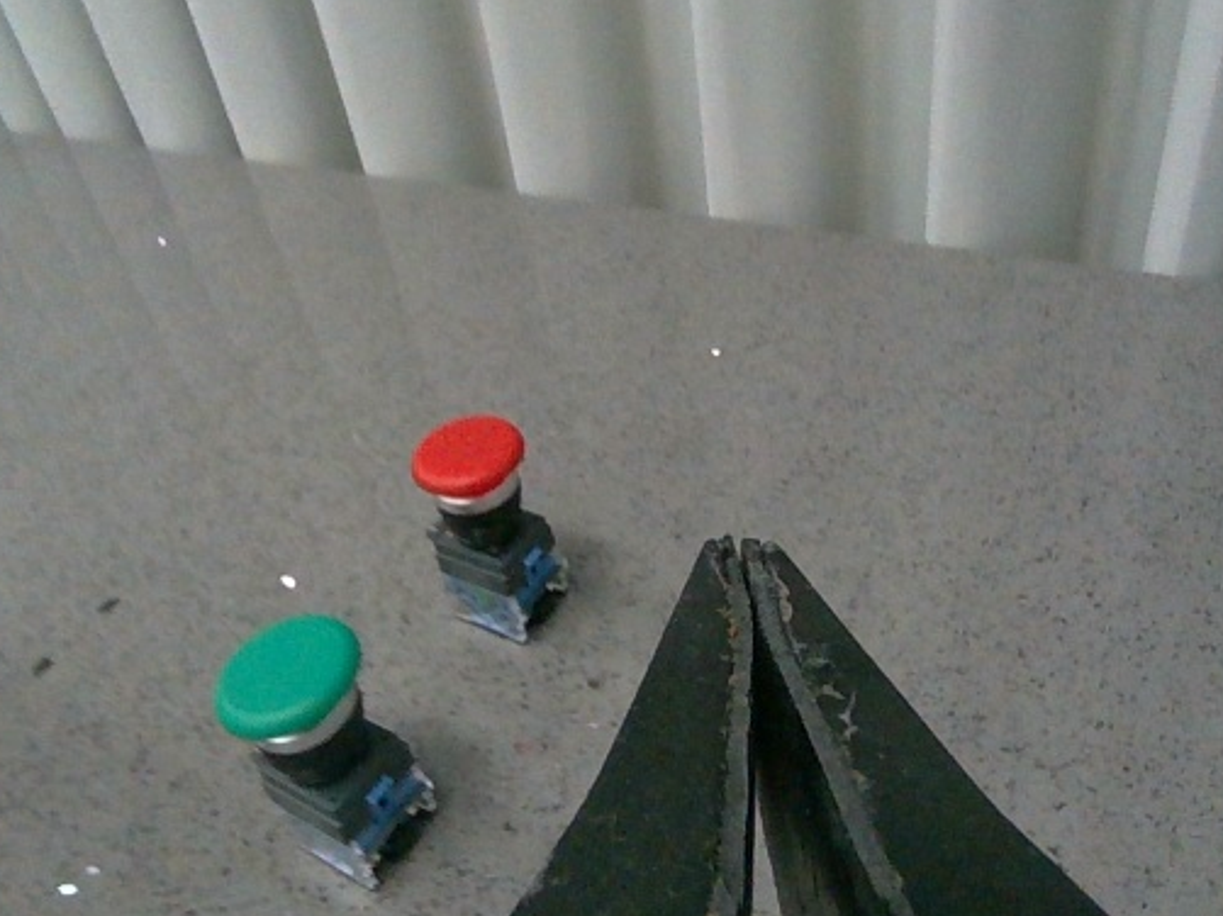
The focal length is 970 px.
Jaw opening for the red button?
3.5 centimetres
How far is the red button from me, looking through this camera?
31.3 centimetres
